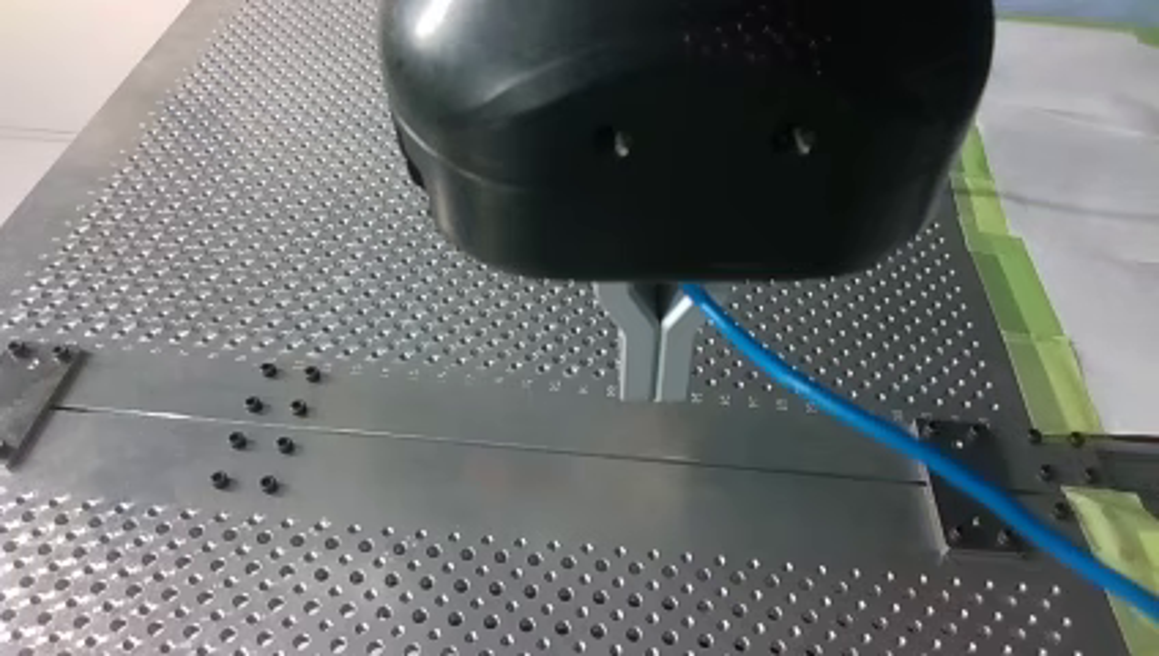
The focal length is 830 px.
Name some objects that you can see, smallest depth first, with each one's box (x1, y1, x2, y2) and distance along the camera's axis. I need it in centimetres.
- black metal bracket: [916, 418, 1104, 555]; 52.1 cm
- green tape: [1063, 489, 1159, 656]; 52.5 cm
- black metal bracket: [0, 342, 85, 470]; 56.1 cm
- green tape: [954, 128, 1102, 435]; 62.2 cm

